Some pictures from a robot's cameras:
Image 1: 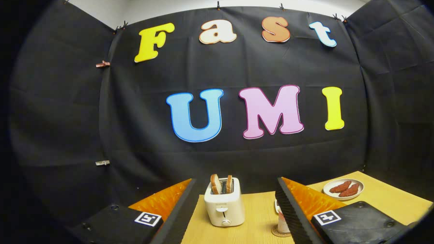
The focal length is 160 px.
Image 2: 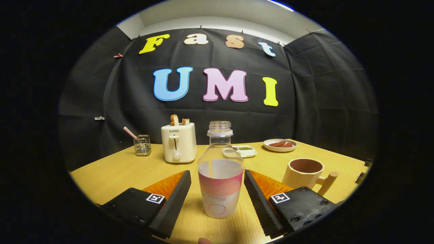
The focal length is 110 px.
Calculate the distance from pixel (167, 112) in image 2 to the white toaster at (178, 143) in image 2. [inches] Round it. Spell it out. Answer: sixteen inches
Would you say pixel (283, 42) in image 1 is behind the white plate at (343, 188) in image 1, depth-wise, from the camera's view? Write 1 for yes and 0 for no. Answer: 1
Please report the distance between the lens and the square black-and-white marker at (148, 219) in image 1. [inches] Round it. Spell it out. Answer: three inches
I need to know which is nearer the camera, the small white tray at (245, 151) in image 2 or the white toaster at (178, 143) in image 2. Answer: the white toaster
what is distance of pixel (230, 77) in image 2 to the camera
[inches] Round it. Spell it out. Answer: thirty-one inches
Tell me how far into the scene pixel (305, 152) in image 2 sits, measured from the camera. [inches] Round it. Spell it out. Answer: eighteen inches
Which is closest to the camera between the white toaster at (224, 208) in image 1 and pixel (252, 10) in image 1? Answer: the white toaster at (224, 208) in image 1
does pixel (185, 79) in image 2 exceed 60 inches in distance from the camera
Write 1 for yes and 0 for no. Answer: 0
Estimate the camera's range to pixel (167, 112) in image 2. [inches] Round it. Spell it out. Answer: twenty-seven inches
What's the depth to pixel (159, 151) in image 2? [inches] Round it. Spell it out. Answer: twenty inches
